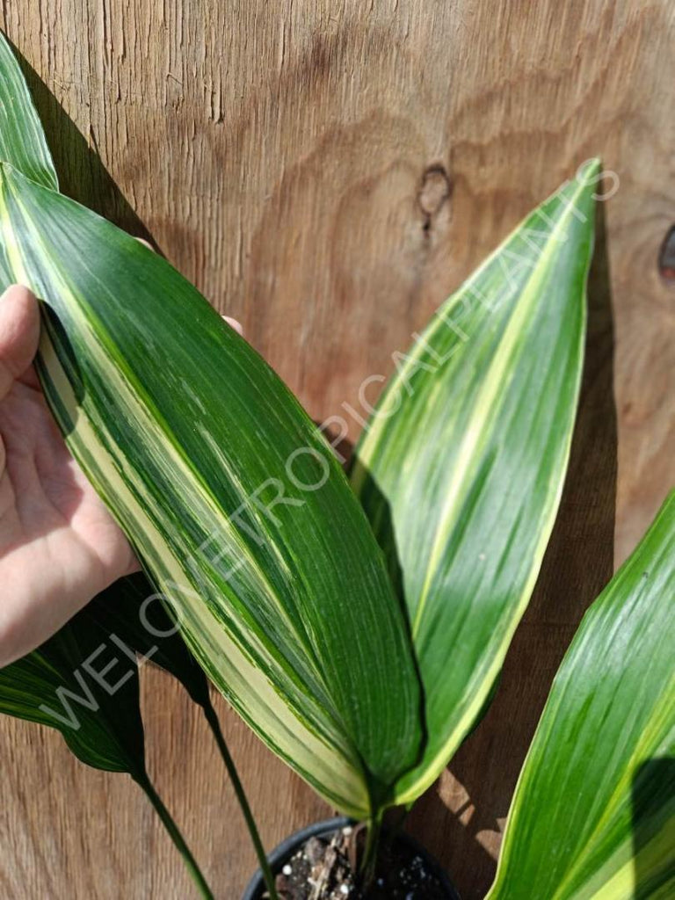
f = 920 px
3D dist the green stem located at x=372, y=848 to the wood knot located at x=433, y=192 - 26 centimeters
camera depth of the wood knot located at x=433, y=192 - 36 centimeters
